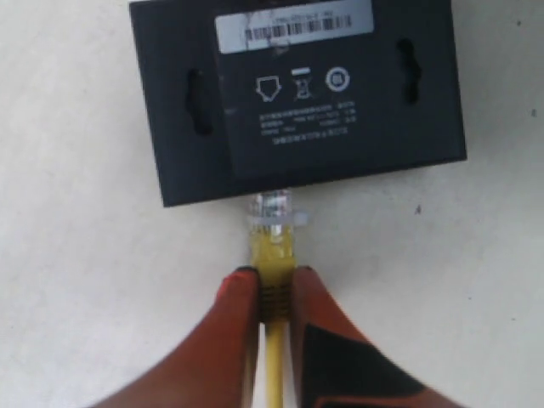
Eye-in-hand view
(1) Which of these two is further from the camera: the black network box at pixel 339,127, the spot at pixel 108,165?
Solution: the spot at pixel 108,165
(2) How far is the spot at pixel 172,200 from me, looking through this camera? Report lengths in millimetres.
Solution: 104 millimetres
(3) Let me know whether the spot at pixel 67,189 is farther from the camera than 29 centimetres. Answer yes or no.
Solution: no
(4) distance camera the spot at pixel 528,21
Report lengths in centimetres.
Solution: 13.6 centimetres
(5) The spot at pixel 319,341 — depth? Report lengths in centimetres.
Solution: 7.9 centimetres
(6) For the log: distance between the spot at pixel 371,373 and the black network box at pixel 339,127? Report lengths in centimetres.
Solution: 5.6 centimetres
